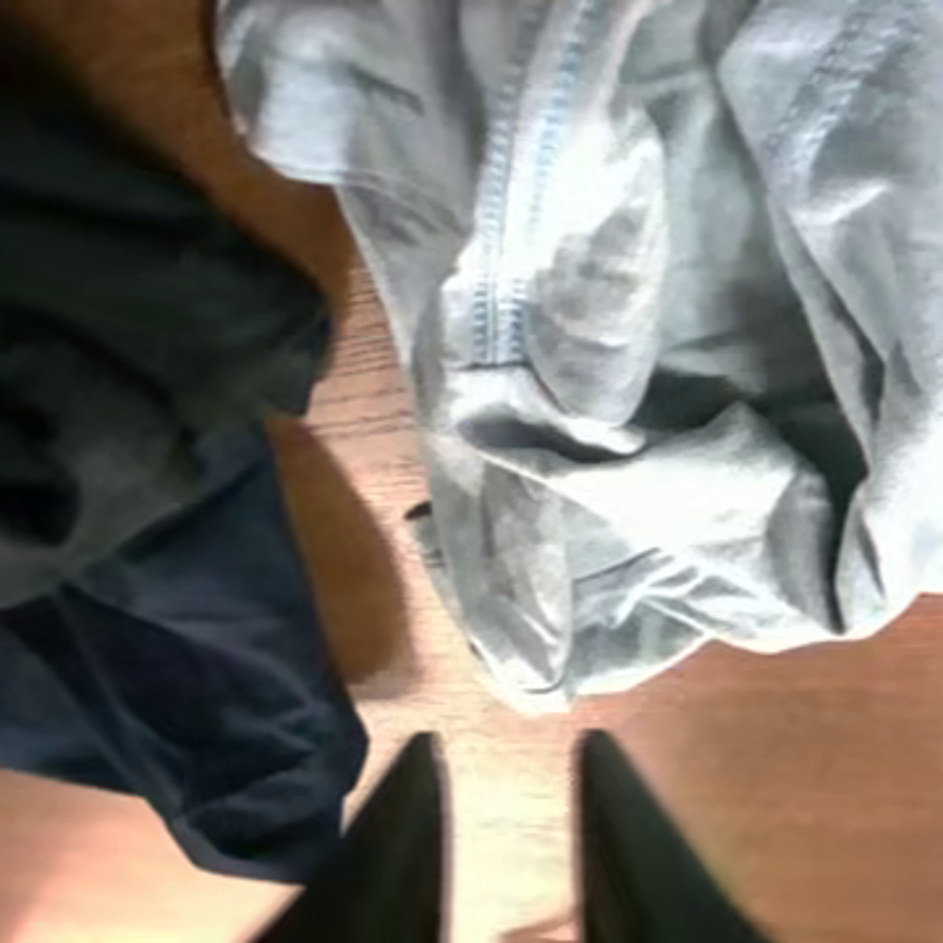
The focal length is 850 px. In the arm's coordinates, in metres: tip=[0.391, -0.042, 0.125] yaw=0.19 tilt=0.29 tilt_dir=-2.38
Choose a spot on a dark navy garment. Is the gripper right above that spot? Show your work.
Dark navy garment: pixel (145, 684)
Going straight down, the gripper lands at: (640, 353)
Offset right in the image ≈ -0.148 m
Offset up in the image ≈ -0.136 m
Image right, in the arm's axes = (cos(yaw), sin(yaw)) = (cos(0.19), sin(0.19)) = (0.982, 0.189)
Image up, in the arm's axes = (-sin(yaw), cos(yaw)) = (-0.189, 0.982)
Move = offset right · image right + offset up · image up = -0.148 · (0.982, 0.189) + (-0.136) · (-0.189, 0.982) = (-0.120, -0.162) m
Goal = tip + move = (0.391, -0.042) + (-0.120, -0.162) = (0.271, -0.204) m
Length of the move = √((-0.120)² + (-0.162)²) = 0.202 m
Lined up (within 0.02 m)? 0.202 ≥ 0.02, so no
